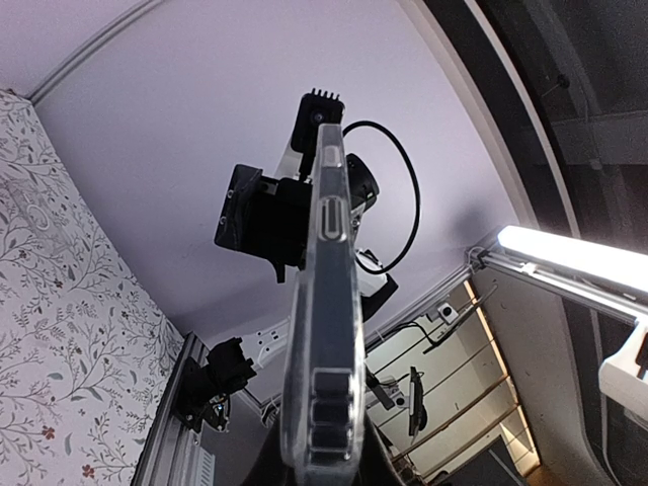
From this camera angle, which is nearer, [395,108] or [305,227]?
[305,227]

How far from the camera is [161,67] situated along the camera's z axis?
0.681m

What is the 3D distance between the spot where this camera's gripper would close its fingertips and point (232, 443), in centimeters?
64.6

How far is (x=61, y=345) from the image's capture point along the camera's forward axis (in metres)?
0.360

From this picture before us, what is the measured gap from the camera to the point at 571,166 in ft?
6.737

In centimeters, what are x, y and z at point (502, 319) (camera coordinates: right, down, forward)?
(235.4, 105.3, 398.3)

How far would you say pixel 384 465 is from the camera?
60 mm

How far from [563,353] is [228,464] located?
153.94 inches

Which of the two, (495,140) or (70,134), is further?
(495,140)

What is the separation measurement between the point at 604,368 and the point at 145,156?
0.945m

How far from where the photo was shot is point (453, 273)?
2.981 ft

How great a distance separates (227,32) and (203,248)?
1.687 ft

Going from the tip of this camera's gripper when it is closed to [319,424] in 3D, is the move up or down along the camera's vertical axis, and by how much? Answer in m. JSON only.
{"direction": "up", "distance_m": 0.022}

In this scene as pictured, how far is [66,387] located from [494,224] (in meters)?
1.030

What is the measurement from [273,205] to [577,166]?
2.620m

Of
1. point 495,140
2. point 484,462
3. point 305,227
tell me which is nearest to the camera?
point 305,227

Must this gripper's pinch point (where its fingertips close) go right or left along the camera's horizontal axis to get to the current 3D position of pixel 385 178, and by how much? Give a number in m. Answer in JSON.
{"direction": "right", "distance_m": 0.157}

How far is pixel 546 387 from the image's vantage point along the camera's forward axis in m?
3.643

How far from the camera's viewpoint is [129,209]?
71.4 centimetres

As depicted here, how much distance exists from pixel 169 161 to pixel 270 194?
0.550m

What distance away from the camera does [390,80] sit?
788 mm

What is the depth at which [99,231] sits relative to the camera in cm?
65.2

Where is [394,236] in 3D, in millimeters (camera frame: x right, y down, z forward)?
(186, -5, 865)

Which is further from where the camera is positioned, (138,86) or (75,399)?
(138,86)

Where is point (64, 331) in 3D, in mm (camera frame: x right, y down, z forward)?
(-361, 131, 382)

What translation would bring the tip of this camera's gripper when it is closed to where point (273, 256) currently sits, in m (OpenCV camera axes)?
(-0.038, -0.037, 0.178)

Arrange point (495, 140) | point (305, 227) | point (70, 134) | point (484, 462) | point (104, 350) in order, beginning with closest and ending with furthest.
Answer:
point (305, 227)
point (104, 350)
point (70, 134)
point (495, 140)
point (484, 462)
